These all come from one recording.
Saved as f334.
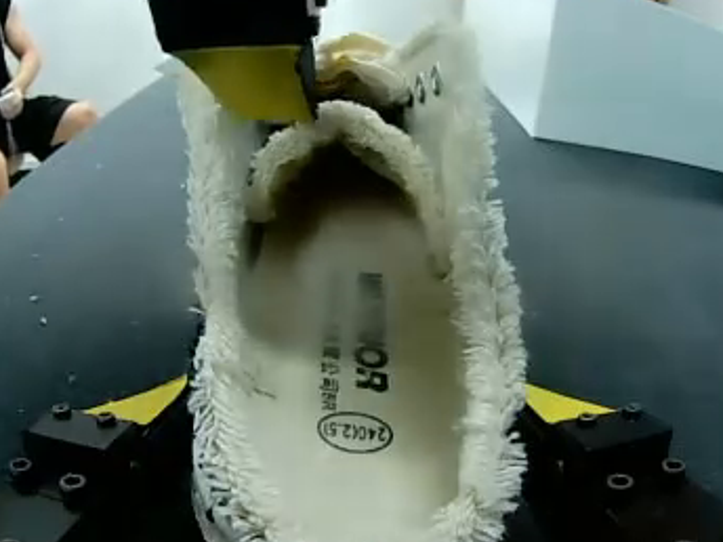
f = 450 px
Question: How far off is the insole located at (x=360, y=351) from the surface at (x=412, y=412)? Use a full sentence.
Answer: The surface at (x=412, y=412) and the insole located at (x=360, y=351) are 2.4 centimeters apart.

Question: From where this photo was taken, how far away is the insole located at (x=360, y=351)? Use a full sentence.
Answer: The distance from the camera to the insole located at (x=360, y=351) is 11.9 centimeters.

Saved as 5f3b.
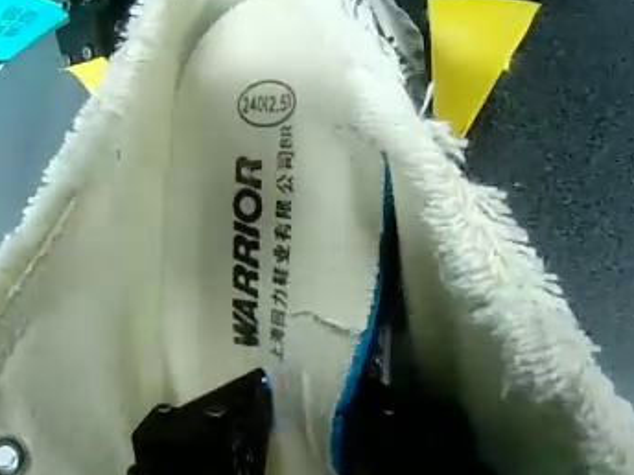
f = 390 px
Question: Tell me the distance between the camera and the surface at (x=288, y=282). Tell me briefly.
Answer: The surface at (x=288, y=282) is at a depth of 10.0 centimeters.

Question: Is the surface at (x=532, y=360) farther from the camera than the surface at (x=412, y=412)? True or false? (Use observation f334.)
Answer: true

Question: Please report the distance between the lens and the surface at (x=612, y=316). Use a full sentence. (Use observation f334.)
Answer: The estimated depth of the surface at (x=612, y=316) from the camera is 17.1 centimeters.

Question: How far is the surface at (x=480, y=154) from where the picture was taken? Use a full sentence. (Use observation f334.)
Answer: The camera sees the surface at (x=480, y=154) at a depth of 9.9 centimeters.

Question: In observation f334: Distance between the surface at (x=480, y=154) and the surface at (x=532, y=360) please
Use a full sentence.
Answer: From the surface at (x=480, y=154) to the surface at (x=532, y=360) it is 8.7 centimeters.

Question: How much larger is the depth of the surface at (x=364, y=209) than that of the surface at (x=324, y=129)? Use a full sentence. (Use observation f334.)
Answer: The depth offset of the surface at (x=364, y=209) relative to the surface at (x=324, y=129) is 3.7 centimeters.

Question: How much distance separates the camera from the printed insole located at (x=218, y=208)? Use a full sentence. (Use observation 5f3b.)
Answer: The camera is separated from the printed insole located at (x=218, y=208) by 10.2 centimeters.

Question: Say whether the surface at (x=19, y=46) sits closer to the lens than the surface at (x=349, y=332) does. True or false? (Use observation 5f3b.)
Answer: false

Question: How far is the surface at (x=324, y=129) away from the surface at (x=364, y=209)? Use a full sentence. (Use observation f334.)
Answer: The segment joining the surface at (x=324, y=129) and the surface at (x=364, y=209) has a length of 4.2 centimeters.

